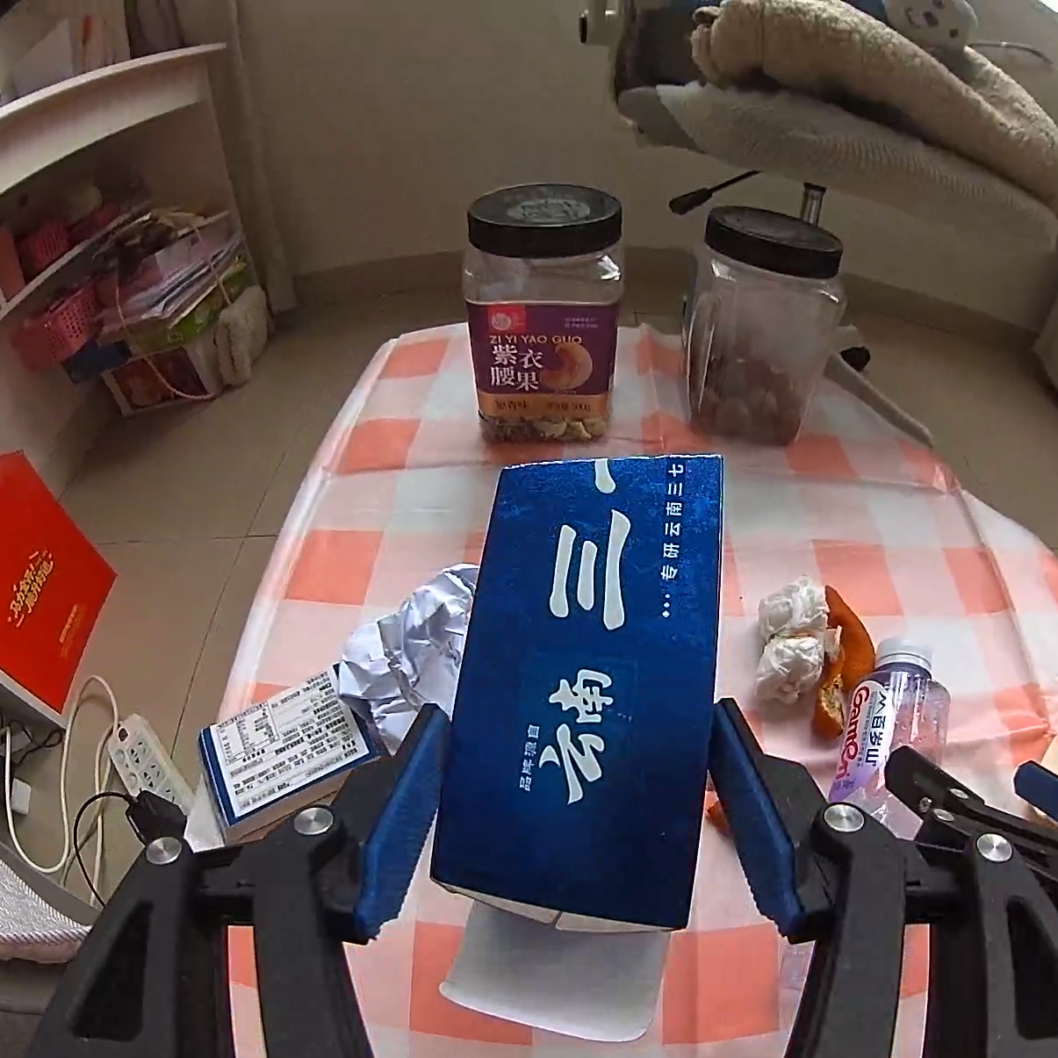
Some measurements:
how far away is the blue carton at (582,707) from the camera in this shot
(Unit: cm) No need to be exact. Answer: 11 cm
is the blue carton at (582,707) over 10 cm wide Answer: no
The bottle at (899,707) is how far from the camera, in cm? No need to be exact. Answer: 21 cm
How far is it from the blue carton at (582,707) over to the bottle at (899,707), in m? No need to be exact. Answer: 0.17 m
